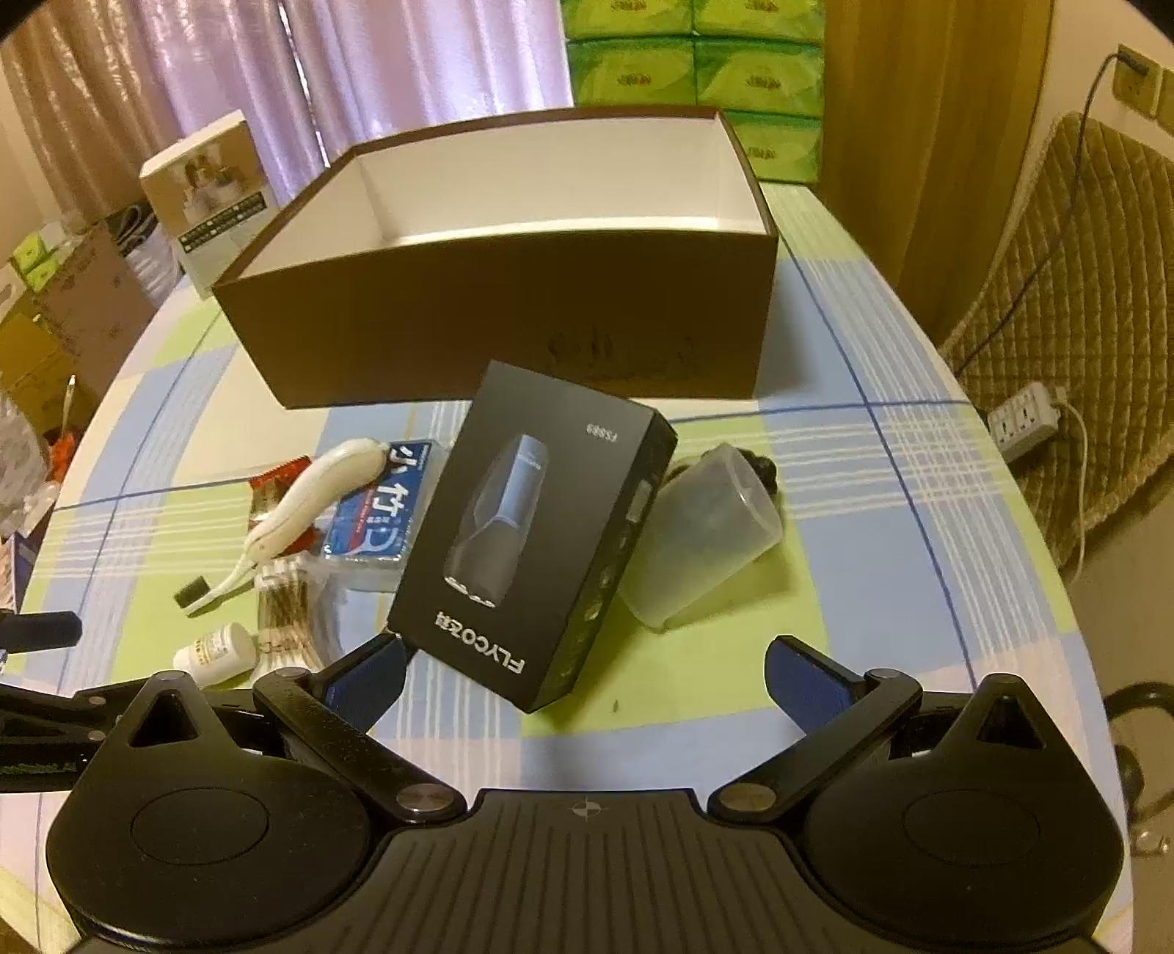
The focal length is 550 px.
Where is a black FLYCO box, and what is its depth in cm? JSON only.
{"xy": [552, 475], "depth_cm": 21.1}
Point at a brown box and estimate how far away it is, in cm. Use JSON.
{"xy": [601, 249], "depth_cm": 24.9}
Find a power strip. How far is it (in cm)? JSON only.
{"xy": [1025, 419], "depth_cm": 55.0}
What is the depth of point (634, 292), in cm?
27.0
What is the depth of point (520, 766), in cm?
22.4
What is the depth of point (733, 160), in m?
0.328
